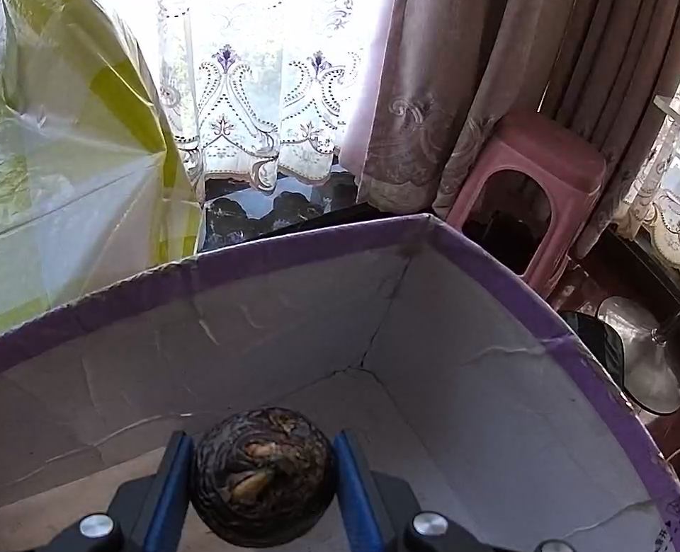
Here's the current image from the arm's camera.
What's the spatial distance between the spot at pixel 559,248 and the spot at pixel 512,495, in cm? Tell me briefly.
Going straight from the spot at pixel 559,248 to the spot at pixel 512,495 covers 89.1 cm.
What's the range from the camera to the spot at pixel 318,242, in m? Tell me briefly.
The distance from the camera to the spot at pixel 318,242 is 0.161 m.
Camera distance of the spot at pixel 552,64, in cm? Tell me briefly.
Seen from the camera, the spot at pixel 552,64 lies at a depth of 105.6 cm.
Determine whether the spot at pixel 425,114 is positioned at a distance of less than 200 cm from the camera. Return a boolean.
True
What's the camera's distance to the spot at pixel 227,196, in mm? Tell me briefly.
The distance from the camera to the spot at pixel 227,196 is 1114 mm.
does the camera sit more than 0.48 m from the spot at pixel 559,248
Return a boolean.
True
